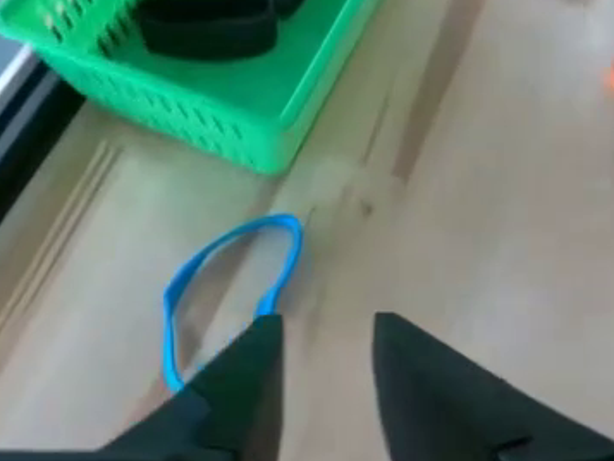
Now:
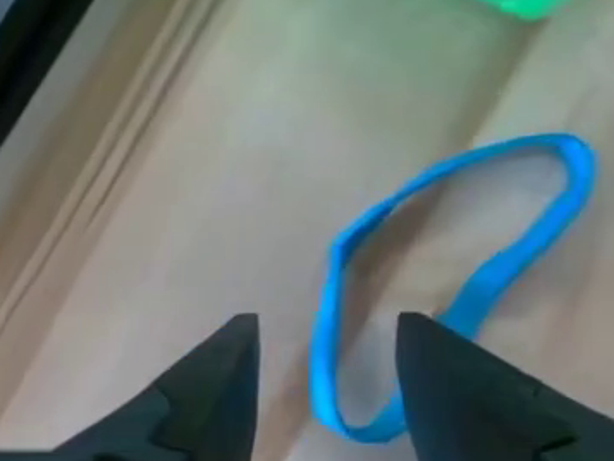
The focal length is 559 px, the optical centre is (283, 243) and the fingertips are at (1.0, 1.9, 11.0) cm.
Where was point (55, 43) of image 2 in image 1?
[5, 207]
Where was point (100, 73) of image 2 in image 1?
[33, 223]
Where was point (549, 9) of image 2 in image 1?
[279, 169]
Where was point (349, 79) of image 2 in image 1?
[180, 213]
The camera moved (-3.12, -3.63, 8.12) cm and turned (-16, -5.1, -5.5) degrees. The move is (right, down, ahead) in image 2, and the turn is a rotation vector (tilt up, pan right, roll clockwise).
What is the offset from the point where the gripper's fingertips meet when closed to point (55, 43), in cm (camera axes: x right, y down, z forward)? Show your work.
Same point in image 1: (5, 207)
Lens distortion: small, but the point shifts too little to triangulate reliably
Estimated depth ≈ 13.1 cm
Right of the camera = (x - centre x) × depth / focal length = (55 - 283) × 13.1 / 559 = -5.3 cm
Down from the camera = (y - centre y) × depth / focal length = (43 - 243) × 13.1 / 559 = -4.7 cm
Offset = (right, down, depth) - fingertips = (-5.3, -4.7, 13.1) - (1.0, 1.9, 11.0) = (-6.3, -6.6, 2.1) cm
Between the fingers? no
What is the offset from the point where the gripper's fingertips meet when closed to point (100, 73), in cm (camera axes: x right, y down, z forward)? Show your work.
Same point in image 1: (33, 223)
Lens distortion: small
Corrected for the turn = (33, 223) rotated by (16, 5.1, 5.5) degrees = (89, 42)
Shift in y = 42 - 73 = -31 px
Pixels from centre = 42 - 243 = -201 px
Depth = (focal length × move down - pixels from centre × move ahead) / shift = (559 × (-3.63) - (-201) × 8.12) / (-31) = (-2029.17 - (-1632.12)) / (-31) = -397.05 / (-31) = 12.8 cm
Right of the camera = (x - centre x) × depth / focal length = (100 - 283) × 12.8 / 559 = -4.2 cm
Down from the camera = (y - centre y) × depth / focal length = (73 - 243) × 12.8 / 559 = -3.9 cm
Offset = (right, down, depth) - fingertips = (-4.2, -3.9, 12.8) - (1.0, 1.9, 11.0) = (-5.2, -5.8, 1.8) cm
Between the fingers? no
